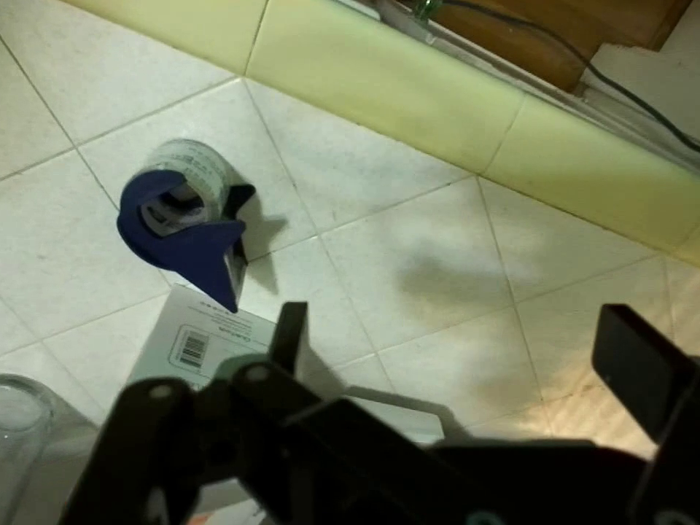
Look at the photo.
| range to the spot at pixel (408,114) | 12.3 inches |
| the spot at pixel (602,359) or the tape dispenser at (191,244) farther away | the tape dispenser at (191,244) |
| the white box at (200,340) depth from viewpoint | 13.1 inches |
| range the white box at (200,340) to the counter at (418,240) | 6.1 inches |
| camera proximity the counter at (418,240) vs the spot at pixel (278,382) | the spot at pixel (278,382) |
